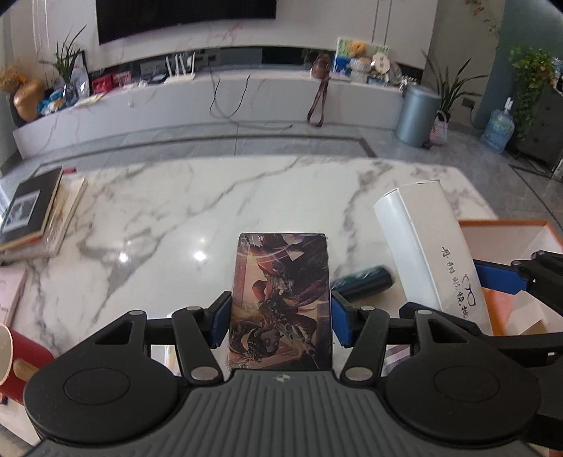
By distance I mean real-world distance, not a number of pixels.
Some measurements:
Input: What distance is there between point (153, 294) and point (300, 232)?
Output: 22 centimetres
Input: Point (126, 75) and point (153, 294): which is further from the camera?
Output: Point (126, 75)
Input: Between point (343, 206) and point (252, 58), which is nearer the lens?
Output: Point (343, 206)
